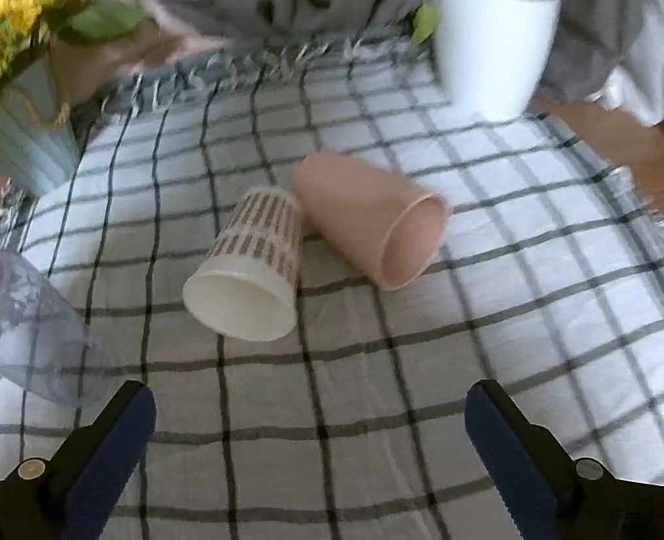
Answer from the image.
**Say the depth of the point at x=366, y=452.**
221 millimetres

**The point at x=47, y=124 and the point at x=445, y=251: which one is nearer to the camera?**
The point at x=445, y=251

**If you measured from the camera, would the point at x=561, y=101 or the point at x=303, y=251 be closer?**
The point at x=303, y=251

**Please give distance of the point at x=47, y=124 from the point at x=366, y=452.**
459 millimetres

**Looking at this photo, what's the depth of the point at x=211, y=22?**
490 millimetres

**Is the point at x=286, y=288 less than 390 millimetres from the camera?**
Yes

